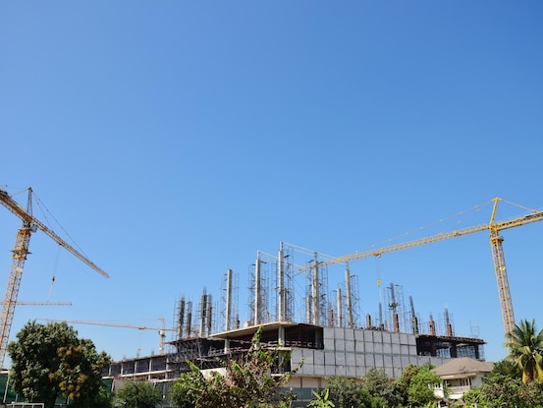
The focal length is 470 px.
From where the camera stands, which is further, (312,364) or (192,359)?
(192,359)

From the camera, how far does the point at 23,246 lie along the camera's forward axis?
75.2 meters

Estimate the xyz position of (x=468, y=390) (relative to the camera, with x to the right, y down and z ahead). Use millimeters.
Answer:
(19101, 18083, 45183)

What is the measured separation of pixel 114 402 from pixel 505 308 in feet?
181

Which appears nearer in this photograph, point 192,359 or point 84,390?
point 84,390

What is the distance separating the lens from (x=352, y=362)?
62.1 meters

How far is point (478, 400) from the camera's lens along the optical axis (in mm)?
40370

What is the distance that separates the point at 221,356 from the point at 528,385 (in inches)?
1601

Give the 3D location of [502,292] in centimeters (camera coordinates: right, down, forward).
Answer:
(3467, 1333, 7004)

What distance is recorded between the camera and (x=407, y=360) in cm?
6717

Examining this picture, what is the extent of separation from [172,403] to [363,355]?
2725cm

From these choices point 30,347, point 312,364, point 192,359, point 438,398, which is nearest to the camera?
point 30,347

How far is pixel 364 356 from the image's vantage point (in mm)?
63390

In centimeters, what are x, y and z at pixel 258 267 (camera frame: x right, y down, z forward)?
(-179, 916, 6744)

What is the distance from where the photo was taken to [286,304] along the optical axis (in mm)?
66081

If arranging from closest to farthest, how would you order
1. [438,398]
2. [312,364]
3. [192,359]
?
[438,398] < [312,364] < [192,359]

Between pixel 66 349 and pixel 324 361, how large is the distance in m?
31.3

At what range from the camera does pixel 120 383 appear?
66684 millimetres

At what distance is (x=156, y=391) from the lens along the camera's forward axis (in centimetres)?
4975

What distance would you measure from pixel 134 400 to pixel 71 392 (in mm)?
8312

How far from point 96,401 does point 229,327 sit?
77.7 feet

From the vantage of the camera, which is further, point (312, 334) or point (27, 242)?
point (27, 242)

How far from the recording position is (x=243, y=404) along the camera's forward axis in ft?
58.5
